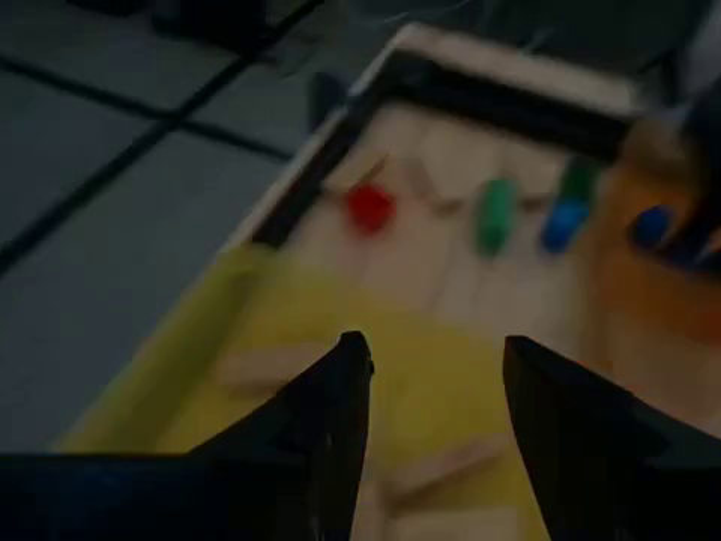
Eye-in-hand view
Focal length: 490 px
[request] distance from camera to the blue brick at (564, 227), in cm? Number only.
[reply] 39.4
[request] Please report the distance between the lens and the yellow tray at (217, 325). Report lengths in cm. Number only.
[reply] 32.3
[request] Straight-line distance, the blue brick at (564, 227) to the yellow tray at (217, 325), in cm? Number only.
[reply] 28.1
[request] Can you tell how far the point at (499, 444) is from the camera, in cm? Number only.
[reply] 27.9
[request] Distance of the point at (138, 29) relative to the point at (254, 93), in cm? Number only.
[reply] 76.2
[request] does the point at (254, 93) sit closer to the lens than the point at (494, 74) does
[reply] no
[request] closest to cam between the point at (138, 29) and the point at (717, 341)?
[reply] point at (717, 341)
